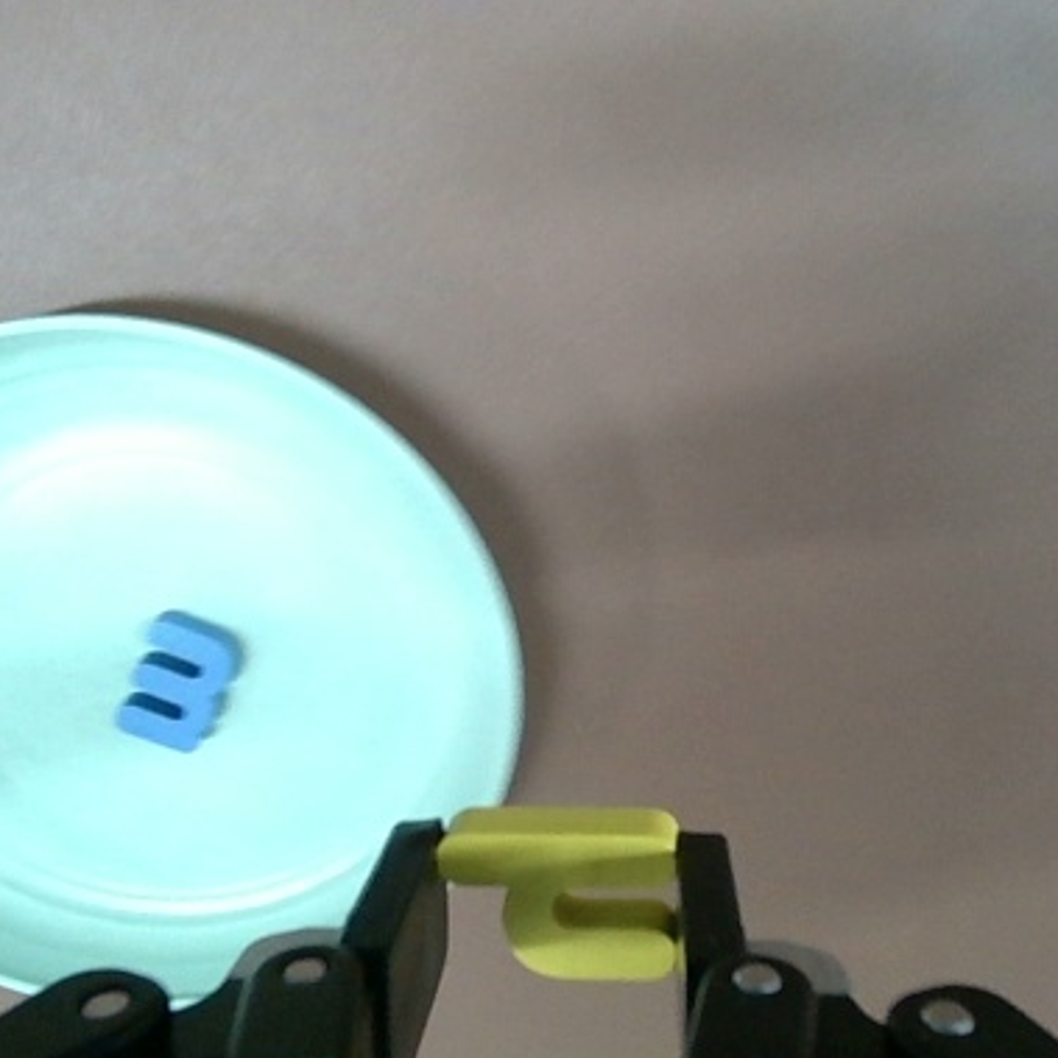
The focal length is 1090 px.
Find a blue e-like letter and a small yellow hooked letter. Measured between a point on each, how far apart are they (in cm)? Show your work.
Blue e-like letter: at (180, 682), depth ≈ 29.6 cm
Small yellow hooked letter: at (562, 889), depth ≈ 15.1 cm
Gap across the image ≈ 11.4 cm
Depth gap = 29.6 − 15.1 = 14.5 cm
Total distance = √(gap across the image² + depth gap²) = √(11.4² + 14.5²) = 18.4 cm
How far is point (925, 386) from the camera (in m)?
0.300
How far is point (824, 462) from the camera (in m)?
0.304
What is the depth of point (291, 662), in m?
0.303
